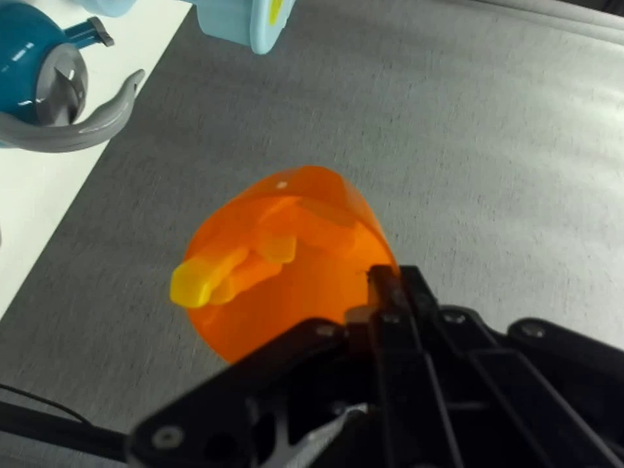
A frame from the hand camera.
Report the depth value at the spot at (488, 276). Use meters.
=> 1.18 m
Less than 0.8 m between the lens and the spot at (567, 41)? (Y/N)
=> N
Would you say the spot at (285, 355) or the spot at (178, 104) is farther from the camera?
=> the spot at (178, 104)
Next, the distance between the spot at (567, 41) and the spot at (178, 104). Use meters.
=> 1.33 m
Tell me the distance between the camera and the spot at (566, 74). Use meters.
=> 1.58 m
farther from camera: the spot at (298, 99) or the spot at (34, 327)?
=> the spot at (298, 99)
